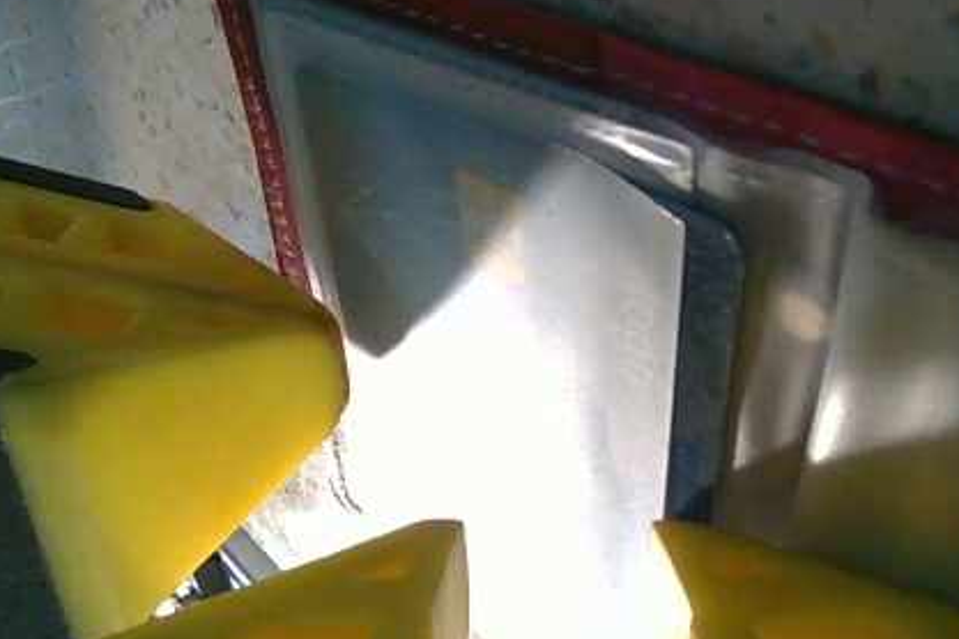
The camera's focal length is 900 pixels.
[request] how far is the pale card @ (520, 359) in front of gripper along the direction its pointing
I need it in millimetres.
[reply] 13 mm
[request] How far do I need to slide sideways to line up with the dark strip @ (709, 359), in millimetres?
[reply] 13 mm to the right
